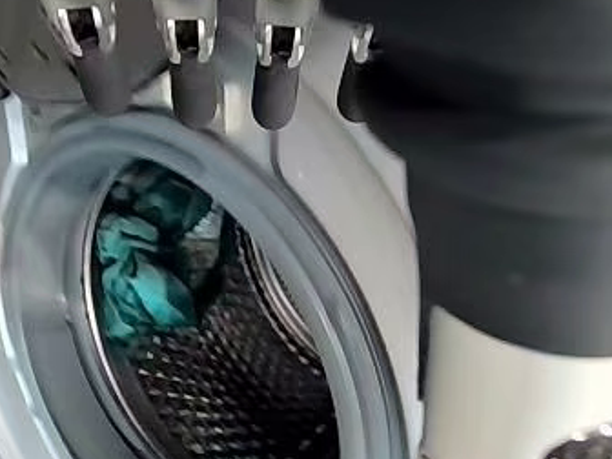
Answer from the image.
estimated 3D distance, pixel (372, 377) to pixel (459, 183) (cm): 22
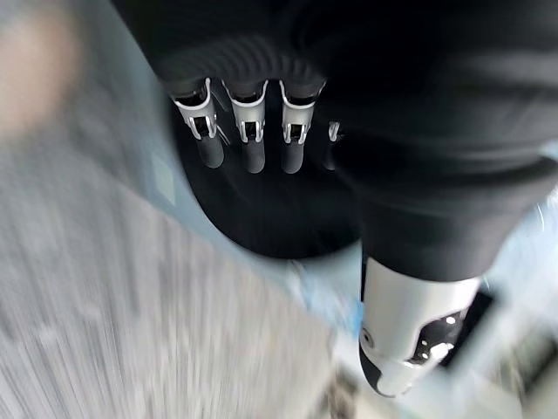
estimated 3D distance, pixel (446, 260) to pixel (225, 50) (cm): 7
